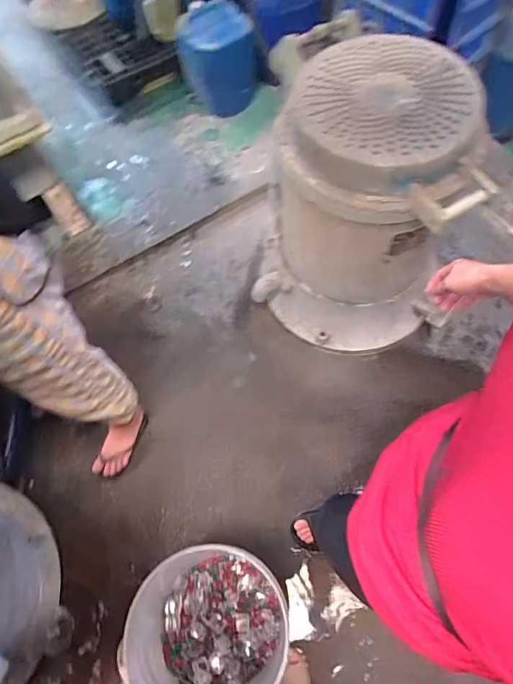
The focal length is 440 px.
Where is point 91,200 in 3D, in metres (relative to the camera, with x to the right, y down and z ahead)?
(-0.733, -0.623, 2.045)

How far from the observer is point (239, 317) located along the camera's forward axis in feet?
5.25

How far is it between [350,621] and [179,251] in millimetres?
1374

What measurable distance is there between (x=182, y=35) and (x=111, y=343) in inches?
63.80

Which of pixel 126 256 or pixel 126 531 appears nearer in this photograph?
pixel 126 531

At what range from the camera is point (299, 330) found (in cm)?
151.3

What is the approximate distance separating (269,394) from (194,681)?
81.0 centimetres

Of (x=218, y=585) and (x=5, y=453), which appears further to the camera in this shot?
(x=5, y=453)

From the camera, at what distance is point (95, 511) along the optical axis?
134.1cm

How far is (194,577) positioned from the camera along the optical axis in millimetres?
1075

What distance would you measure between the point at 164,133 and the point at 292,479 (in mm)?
1814

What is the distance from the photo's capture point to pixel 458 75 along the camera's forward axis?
1.09m

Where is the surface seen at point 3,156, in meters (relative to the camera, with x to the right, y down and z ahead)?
(-0.875, -0.639, 1.614)

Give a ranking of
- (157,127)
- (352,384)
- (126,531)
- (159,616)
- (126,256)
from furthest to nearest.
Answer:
(157,127)
(126,256)
(352,384)
(126,531)
(159,616)

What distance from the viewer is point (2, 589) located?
1062 mm

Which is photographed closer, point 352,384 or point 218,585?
point 218,585

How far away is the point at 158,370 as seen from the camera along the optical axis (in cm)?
149.4

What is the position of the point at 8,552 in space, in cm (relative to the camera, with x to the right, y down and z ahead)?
(-61.4, 52.5, 108.5)

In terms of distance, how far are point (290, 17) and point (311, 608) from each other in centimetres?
265.9

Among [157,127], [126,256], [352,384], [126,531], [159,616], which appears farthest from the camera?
[157,127]

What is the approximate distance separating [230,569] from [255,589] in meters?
0.08

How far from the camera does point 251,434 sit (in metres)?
1.40

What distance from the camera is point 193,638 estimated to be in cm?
99.3
